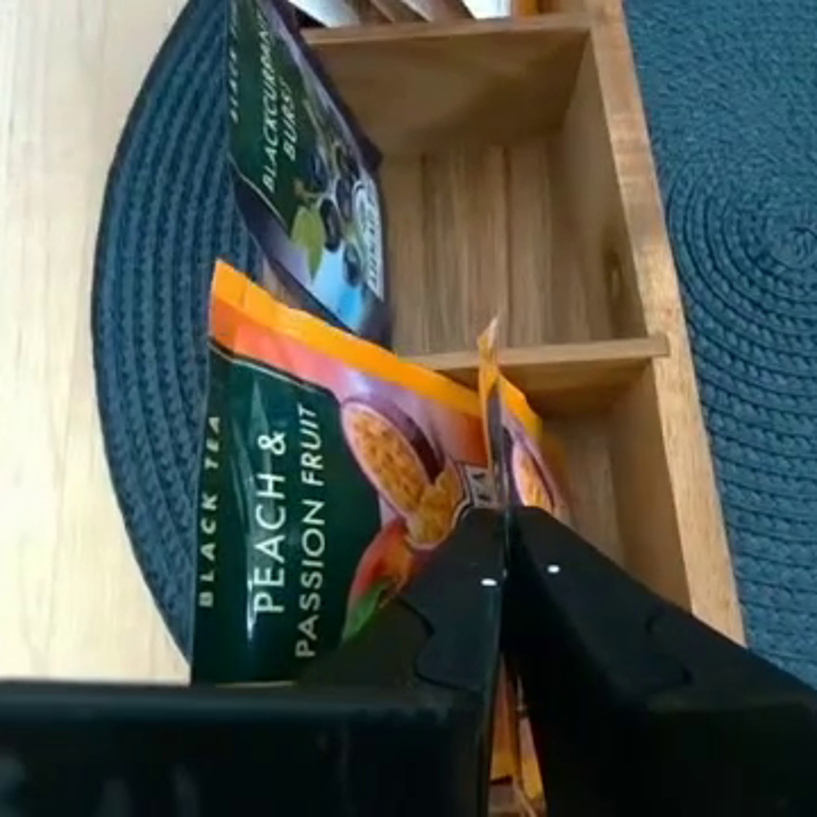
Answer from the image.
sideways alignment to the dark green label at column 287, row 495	left by 2.8cm
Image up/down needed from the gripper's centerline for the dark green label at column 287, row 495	up
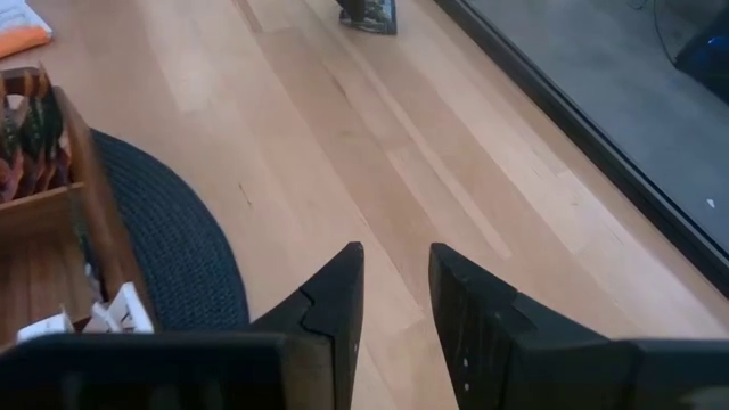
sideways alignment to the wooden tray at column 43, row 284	left by 19.8cm
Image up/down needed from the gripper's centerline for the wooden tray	down
